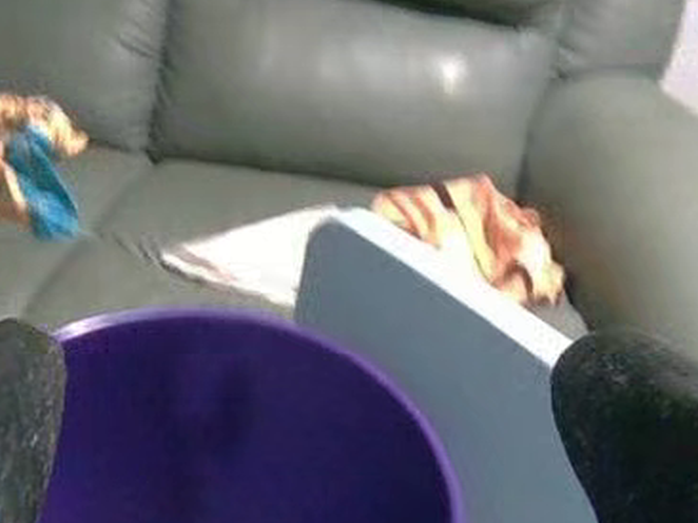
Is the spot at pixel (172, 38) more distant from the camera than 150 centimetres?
No
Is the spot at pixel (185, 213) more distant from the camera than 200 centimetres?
No
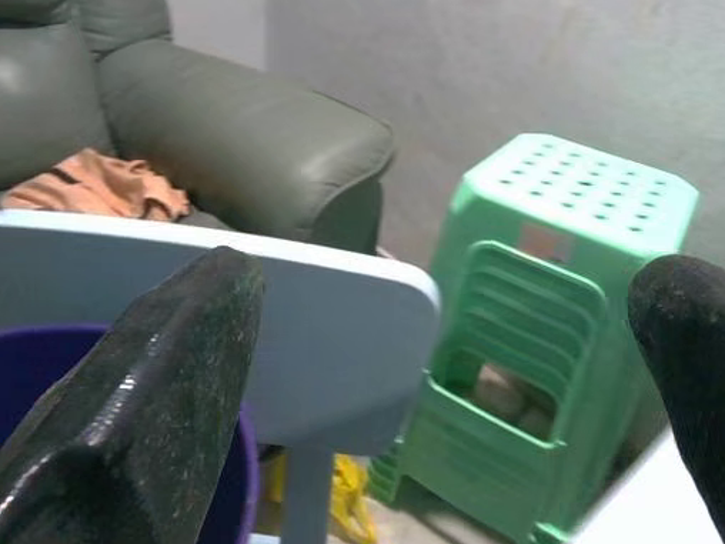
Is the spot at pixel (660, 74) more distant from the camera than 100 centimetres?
No
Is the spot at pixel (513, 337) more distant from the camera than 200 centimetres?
No
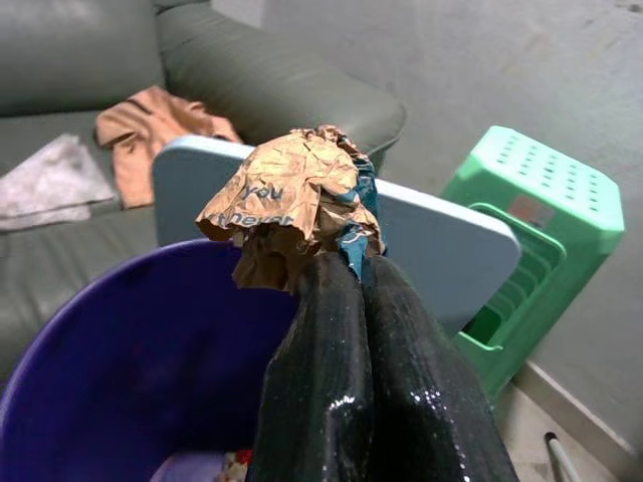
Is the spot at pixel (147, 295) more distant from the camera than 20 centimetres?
Yes
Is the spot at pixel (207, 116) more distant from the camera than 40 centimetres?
Yes
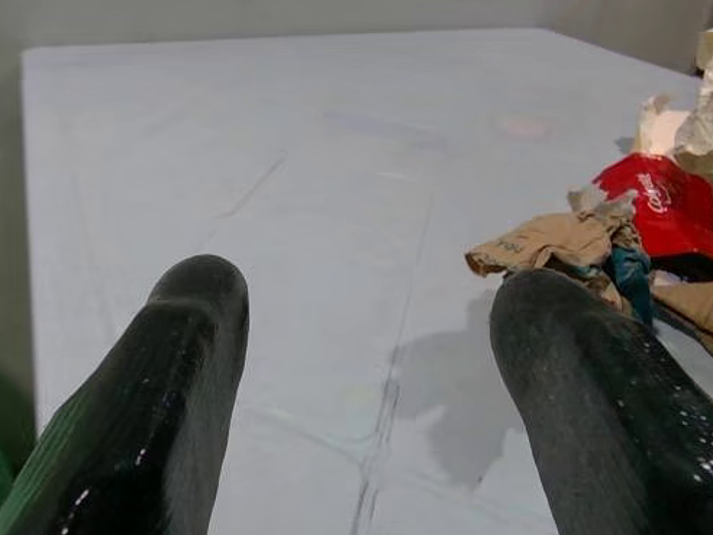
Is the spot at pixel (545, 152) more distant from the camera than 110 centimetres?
No
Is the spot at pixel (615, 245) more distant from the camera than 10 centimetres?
Yes
